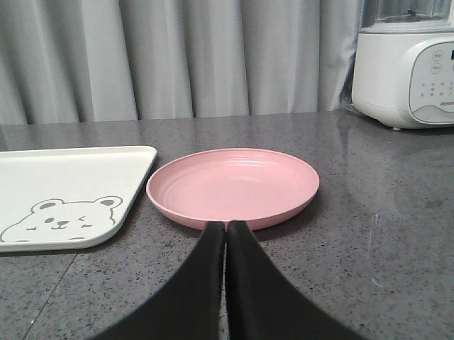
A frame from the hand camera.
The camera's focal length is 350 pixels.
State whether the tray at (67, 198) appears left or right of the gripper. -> left
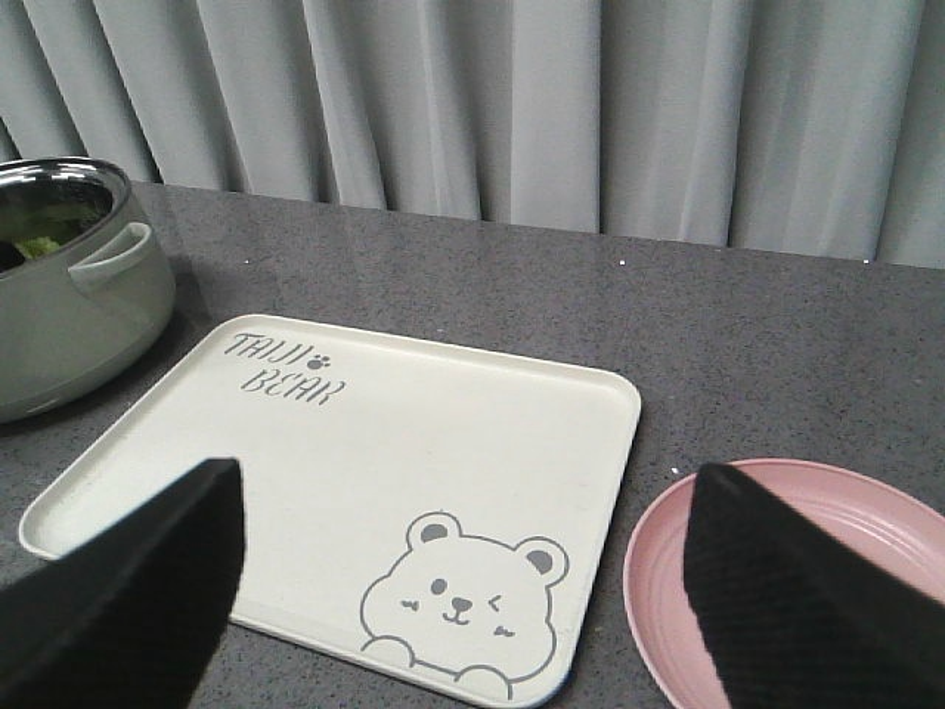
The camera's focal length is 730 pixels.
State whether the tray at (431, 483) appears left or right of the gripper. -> left
